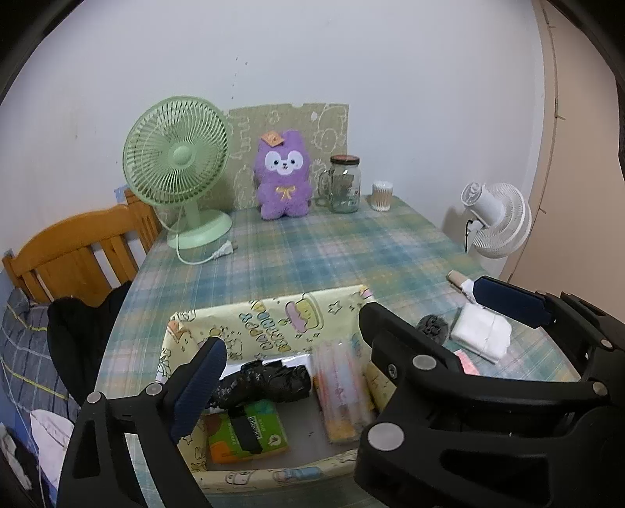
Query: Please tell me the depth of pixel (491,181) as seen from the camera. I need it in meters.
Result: approx. 0.773 m
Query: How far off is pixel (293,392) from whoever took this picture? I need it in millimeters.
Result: approx. 195 mm
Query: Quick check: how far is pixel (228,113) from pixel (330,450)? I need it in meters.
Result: approx. 0.667 m
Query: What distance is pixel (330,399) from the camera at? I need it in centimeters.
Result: approx. 18.6 cm
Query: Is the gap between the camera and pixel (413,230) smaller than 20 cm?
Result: no
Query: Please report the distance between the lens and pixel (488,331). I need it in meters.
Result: approx. 0.255 m
